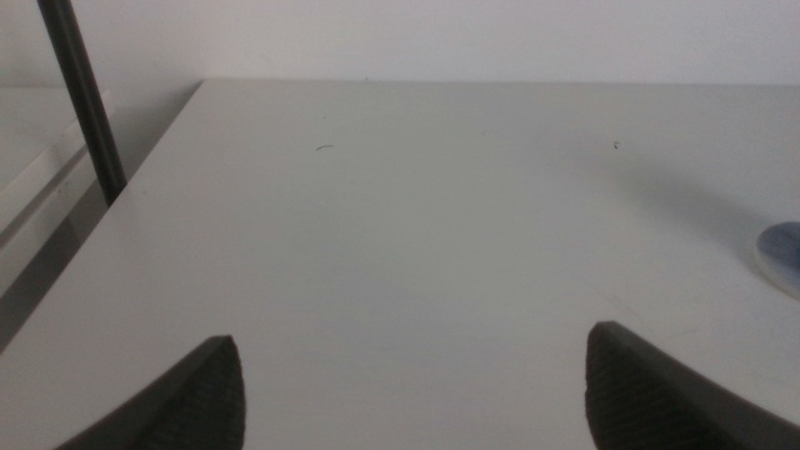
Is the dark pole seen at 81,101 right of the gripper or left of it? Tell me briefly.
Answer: To center on the dark pole seen at 81,101, the arm must translate left.
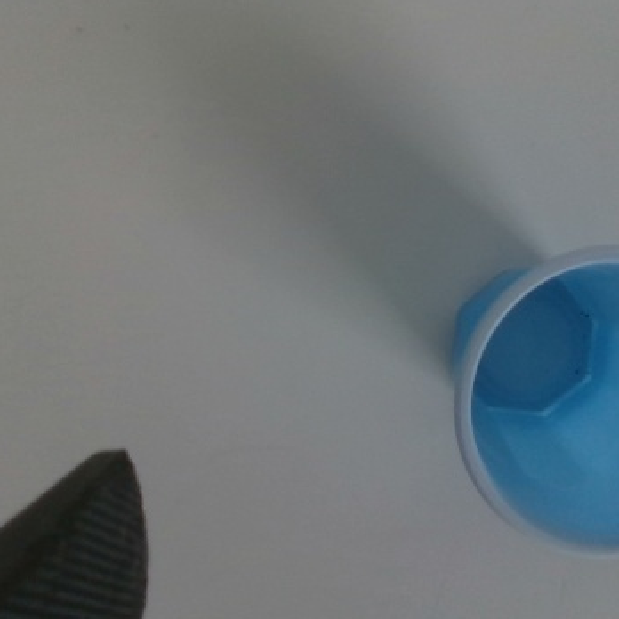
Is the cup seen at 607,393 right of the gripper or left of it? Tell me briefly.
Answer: To center on the cup seen at 607,393, the arm must translate right.
